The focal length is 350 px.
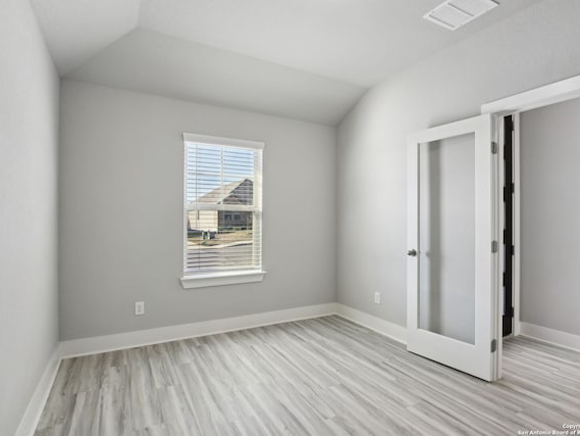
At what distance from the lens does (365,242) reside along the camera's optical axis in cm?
410

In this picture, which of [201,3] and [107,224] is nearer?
[201,3]

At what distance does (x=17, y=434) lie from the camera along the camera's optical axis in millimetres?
1736

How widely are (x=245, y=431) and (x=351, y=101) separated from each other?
11.7 feet

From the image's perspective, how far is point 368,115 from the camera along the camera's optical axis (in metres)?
4.07

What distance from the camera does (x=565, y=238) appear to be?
358cm

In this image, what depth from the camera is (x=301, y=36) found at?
3018mm

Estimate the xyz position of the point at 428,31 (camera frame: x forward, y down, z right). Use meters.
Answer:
(2.95, -1.56, 1.16)

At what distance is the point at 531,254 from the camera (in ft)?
12.5

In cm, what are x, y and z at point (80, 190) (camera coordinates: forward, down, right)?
(306, -25, -189)

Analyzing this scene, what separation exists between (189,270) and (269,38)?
2.37 meters

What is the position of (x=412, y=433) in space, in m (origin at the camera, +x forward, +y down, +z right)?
(2.03, 1.24, 0.71)

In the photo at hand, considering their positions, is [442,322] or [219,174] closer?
[442,322]

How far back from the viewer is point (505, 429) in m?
2.07

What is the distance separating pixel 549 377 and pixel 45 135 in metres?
4.20

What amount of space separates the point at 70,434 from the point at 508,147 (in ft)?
15.0

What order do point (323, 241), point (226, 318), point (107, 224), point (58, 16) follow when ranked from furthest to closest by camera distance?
1. point (323, 241)
2. point (226, 318)
3. point (107, 224)
4. point (58, 16)

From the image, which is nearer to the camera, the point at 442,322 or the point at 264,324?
the point at 442,322

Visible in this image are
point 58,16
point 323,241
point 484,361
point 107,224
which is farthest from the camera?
point 323,241

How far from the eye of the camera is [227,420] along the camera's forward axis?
2137mm

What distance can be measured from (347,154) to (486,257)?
216 centimetres

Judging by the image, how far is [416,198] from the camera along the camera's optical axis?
3295 millimetres

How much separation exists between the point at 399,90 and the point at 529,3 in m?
1.27
